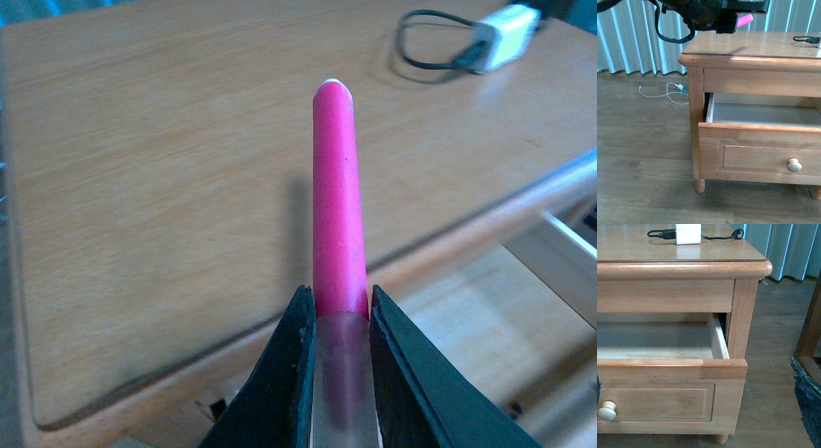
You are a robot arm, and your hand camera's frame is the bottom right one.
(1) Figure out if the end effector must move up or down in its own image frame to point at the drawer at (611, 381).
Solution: Down.
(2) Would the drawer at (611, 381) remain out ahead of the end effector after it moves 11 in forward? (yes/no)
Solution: No.
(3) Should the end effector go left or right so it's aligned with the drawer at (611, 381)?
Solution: Left.
